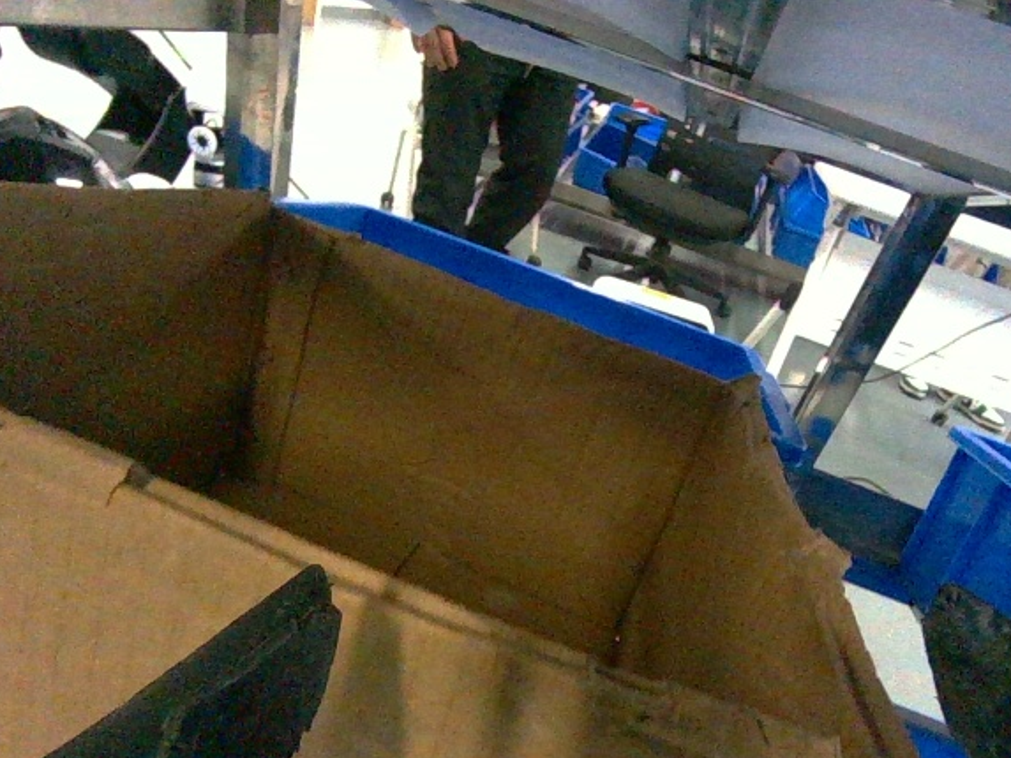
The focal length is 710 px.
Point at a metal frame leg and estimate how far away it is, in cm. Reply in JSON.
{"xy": [920, 231], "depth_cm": 69.4}
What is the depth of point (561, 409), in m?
0.42
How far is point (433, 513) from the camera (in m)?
0.46
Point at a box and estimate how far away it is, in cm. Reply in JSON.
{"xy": [493, 693], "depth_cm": 13.2}
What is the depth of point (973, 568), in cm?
66.2
